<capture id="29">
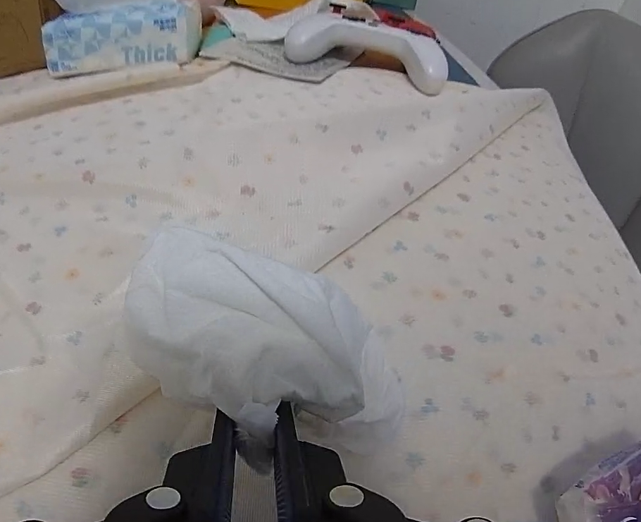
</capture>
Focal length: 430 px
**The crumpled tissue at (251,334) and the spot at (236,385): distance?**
0.014 m

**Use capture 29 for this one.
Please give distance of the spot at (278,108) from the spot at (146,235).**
0.155 m

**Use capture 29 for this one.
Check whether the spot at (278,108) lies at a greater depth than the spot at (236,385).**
yes

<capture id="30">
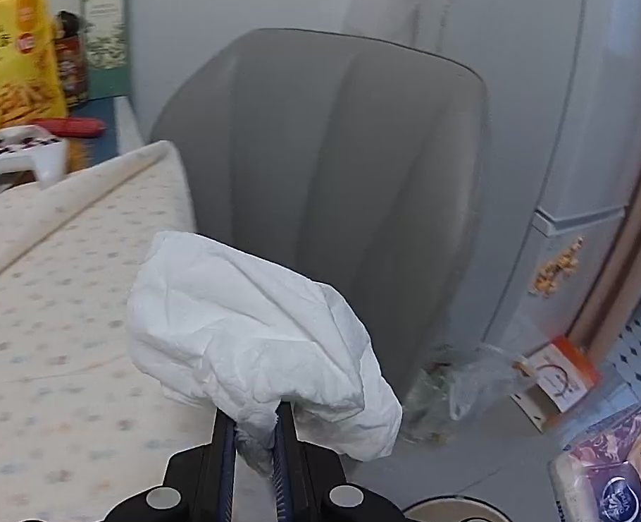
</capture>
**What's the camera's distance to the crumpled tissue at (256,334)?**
0.116 m

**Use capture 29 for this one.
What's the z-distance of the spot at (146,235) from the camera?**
0.196 m

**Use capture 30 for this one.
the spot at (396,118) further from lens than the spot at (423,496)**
no

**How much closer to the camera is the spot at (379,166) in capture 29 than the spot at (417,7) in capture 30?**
0.721 m

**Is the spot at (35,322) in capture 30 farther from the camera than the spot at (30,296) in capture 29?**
yes

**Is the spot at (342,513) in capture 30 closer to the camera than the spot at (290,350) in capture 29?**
yes

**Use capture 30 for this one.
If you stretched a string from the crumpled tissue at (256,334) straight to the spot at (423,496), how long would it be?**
0.984 m

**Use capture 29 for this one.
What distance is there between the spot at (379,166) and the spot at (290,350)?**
0.157 m

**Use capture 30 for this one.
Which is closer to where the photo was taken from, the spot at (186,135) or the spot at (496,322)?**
the spot at (186,135)

